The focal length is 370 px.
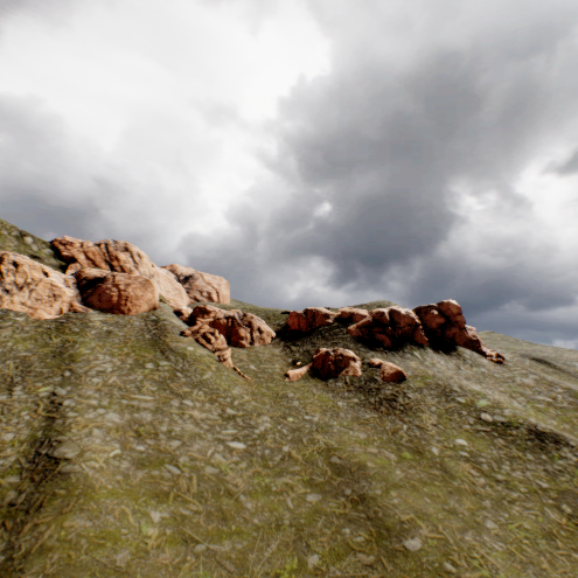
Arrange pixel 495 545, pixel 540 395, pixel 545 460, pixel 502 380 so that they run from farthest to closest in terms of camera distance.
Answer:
pixel 502 380 > pixel 540 395 > pixel 545 460 > pixel 495 545

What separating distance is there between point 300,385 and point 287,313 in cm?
2825

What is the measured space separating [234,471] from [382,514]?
11.1m

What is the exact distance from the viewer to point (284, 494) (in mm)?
26727

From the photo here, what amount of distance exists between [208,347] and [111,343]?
10587 millimetres

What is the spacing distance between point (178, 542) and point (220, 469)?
6764mm

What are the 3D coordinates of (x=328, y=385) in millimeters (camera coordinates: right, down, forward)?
(4874, 11564, 44081)

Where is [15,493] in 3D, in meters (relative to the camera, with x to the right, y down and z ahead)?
(-15.54, 11.77, 22.96)

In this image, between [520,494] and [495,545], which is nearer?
[495,545]

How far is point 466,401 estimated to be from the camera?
1595 inches

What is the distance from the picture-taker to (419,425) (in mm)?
36237

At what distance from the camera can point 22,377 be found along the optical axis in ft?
111

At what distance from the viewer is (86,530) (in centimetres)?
2071

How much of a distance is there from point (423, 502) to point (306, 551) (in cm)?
935

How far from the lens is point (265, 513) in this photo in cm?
2491

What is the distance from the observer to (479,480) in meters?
29.6

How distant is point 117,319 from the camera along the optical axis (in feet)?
160

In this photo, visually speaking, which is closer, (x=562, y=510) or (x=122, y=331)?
(x=562, y=510)

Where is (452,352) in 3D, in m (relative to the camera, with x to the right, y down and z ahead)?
(24.61, 9.58, 54.21)

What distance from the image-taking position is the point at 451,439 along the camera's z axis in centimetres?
3445

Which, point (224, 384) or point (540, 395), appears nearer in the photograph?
point (224, 384)

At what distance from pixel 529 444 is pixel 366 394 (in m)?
16.4

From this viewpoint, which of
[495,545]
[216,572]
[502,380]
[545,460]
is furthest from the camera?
[502,380]
